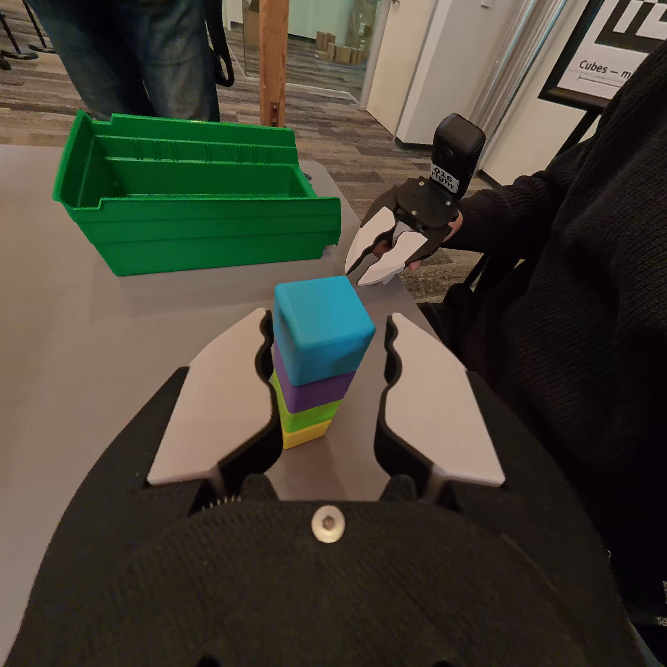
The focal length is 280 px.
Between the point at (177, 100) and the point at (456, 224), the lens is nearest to the point at (456, 224).
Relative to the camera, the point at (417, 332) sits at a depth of 10.9 centimetres.
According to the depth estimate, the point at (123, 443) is 6.8 centimetres from the camera.
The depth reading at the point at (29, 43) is 260.4 centimetres.
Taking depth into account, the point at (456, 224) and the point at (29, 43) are 450.8 centimetres apart.
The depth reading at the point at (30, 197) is 39.0 centimetres.
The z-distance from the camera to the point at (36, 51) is 255.3 centimetres.
